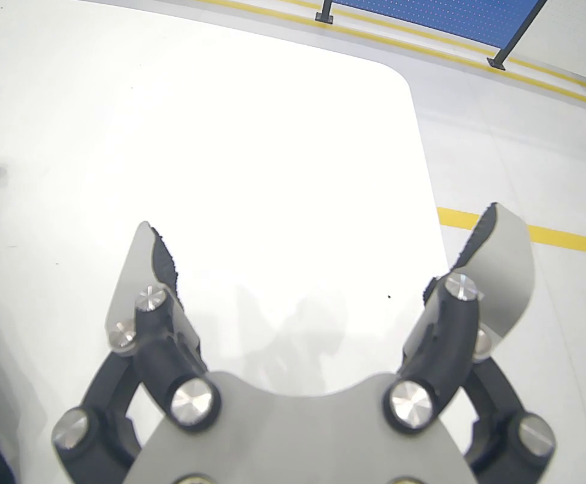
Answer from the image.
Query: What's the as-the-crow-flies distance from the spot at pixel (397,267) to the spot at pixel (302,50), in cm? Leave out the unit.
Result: 32.6
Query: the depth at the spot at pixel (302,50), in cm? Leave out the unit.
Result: 37.5
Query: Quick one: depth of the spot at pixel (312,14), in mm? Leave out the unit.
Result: 1906
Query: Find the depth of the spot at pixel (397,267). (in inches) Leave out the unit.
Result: 9.5
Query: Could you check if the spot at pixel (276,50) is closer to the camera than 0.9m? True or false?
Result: true
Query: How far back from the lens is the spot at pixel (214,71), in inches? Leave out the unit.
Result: 12.9
